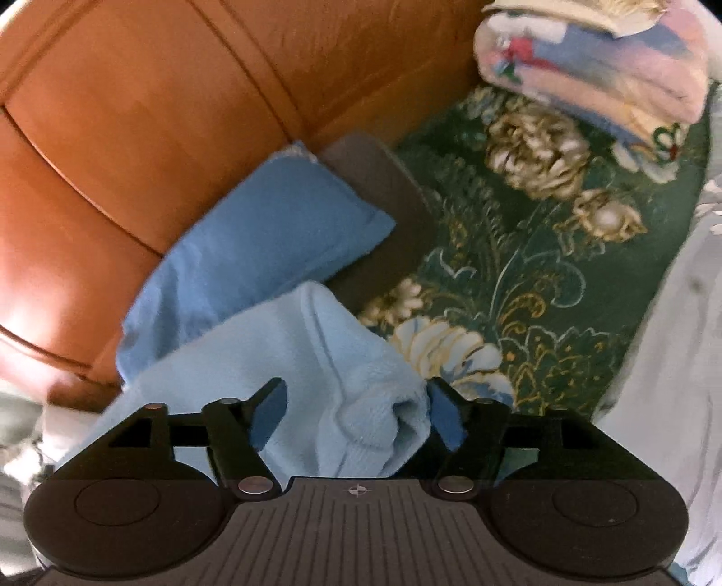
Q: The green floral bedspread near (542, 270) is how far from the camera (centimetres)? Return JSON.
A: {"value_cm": 33.9}
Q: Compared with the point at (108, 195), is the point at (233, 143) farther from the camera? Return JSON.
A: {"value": true}
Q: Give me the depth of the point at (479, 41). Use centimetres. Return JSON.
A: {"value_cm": 44.9}
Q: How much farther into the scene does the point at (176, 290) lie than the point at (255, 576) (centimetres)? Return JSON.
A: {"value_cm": 32.7}
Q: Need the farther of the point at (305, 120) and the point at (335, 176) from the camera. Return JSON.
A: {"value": "point at (305, 120)"}
